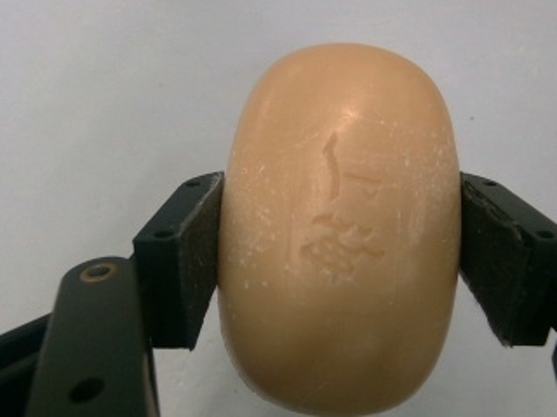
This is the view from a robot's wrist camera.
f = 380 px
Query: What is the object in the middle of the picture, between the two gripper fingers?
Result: an orange bar of soap
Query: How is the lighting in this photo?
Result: The lighting is soft and fairly even, with a small shiny highlight near the top of the central object.
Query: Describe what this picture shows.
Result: A black robot gripper holds a rounded, light orange bar of soap with engraved markings over a plain pale grey surface.
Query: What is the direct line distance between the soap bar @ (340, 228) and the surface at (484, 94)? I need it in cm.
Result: 13.5 centimetres or so.
